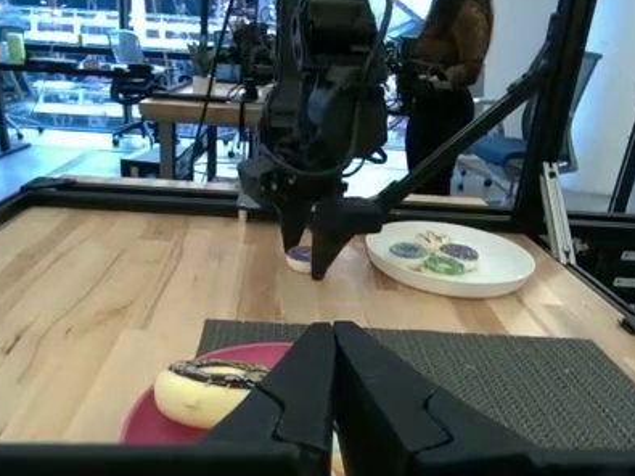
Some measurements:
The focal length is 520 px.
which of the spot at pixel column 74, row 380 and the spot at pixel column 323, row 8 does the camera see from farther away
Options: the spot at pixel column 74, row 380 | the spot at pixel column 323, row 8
the spot at pixel column 323, row 8
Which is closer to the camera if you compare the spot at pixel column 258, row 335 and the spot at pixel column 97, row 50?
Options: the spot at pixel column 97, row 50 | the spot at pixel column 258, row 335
the spot at pixel column 258, row 335
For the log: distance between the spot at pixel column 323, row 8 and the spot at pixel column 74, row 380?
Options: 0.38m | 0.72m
0.38m
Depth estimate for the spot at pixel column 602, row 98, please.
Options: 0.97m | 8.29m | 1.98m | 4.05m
4.05m
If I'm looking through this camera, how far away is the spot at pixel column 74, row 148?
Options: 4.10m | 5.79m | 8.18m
4.10m
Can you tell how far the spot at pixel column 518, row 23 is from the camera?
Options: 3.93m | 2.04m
3.93m
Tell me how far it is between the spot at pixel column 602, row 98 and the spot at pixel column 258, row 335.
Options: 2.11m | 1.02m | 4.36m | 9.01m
4.36m
